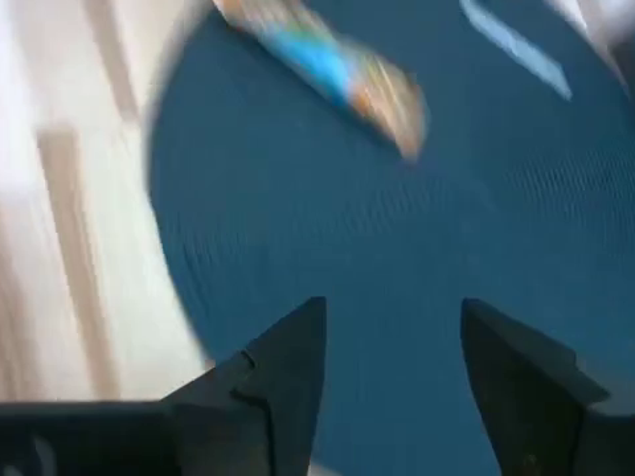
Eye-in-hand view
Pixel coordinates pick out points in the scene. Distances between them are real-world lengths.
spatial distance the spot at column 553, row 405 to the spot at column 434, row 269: 18 cm.
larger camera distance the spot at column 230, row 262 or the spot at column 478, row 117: The spot at column 478, row 117.
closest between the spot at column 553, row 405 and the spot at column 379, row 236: The spot at column 553, row 405.
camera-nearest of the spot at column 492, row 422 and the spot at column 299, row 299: The spot at column 492, row 422.
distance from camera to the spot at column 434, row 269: 24 cm.
